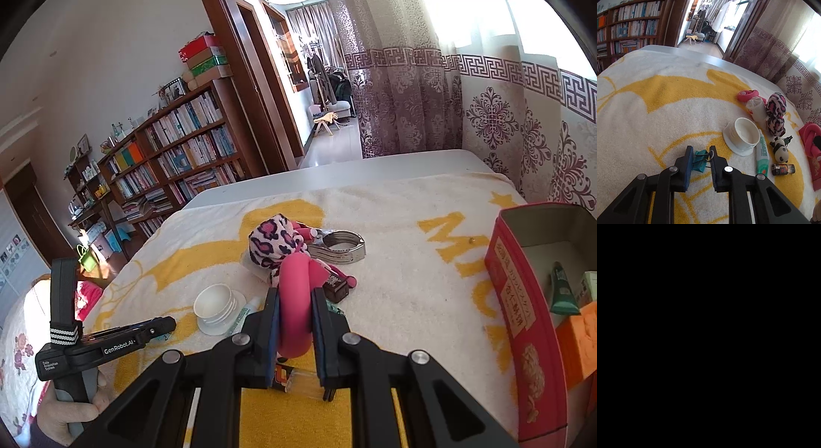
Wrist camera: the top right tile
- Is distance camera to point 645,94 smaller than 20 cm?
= yep
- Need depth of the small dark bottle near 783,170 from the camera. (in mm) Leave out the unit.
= 137
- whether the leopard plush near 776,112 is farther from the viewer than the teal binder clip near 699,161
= yep
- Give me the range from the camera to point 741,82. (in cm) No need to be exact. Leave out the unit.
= 33
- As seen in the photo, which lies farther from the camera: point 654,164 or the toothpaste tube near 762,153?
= toothpaste tube near 762,153
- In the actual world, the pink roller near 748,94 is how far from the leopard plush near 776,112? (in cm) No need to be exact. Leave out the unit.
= 8
